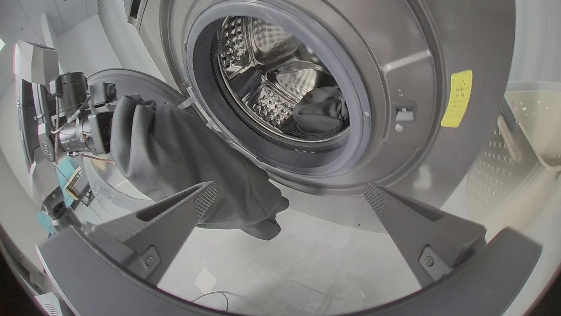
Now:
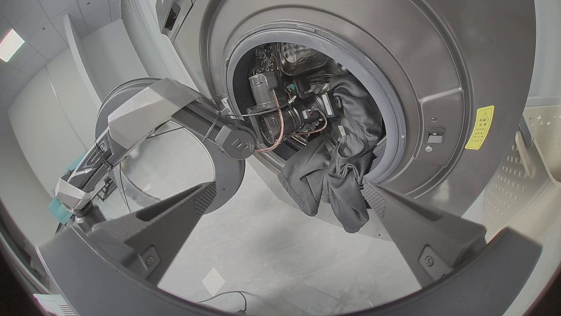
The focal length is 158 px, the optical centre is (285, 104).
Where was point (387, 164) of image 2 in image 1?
[354, 148]
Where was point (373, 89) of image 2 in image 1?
[327, 59]
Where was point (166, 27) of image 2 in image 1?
[132, 15]
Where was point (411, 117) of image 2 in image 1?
[375, 90]
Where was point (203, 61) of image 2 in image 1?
[166, 48]
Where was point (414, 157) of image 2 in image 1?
[384, 139]
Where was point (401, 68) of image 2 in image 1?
[356, 31]
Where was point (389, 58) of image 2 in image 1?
[341, 21]
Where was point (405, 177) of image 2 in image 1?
[377, 162]
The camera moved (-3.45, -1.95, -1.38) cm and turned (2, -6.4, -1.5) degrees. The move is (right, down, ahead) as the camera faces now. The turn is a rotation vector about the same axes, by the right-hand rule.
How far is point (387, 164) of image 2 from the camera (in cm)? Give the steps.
In image 1: (354, 148)
Lens distortion: too large to triangulate
Depth ≈ 18.8 cm
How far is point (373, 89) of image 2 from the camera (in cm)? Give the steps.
In image 1: (327, 59)
Lens distortion: too large to triangulate
Depth ≈ 14.5 cm
